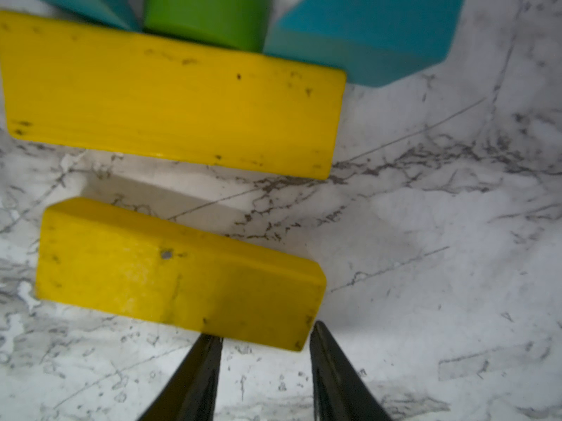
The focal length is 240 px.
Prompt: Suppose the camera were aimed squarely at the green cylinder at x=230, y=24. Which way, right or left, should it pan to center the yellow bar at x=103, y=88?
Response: Left

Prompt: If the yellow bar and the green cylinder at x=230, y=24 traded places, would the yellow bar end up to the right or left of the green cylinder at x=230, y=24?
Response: Right

